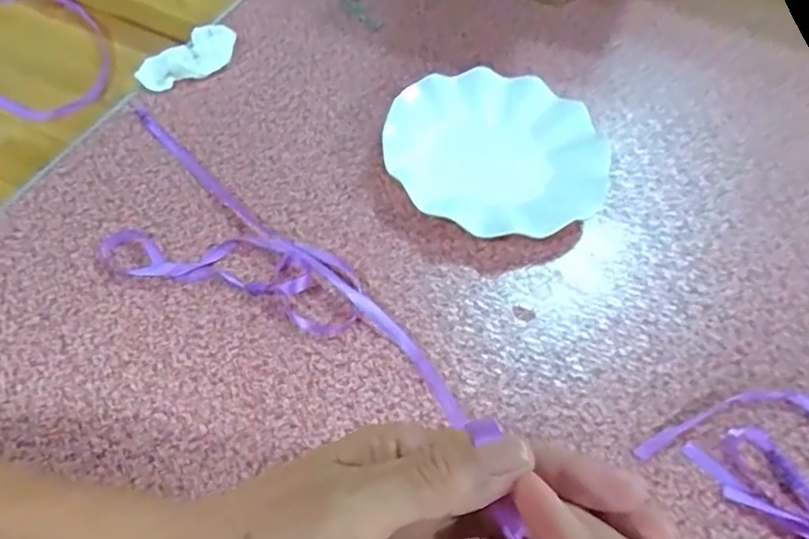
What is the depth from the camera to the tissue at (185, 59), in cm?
53.8
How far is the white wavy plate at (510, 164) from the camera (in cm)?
48.3
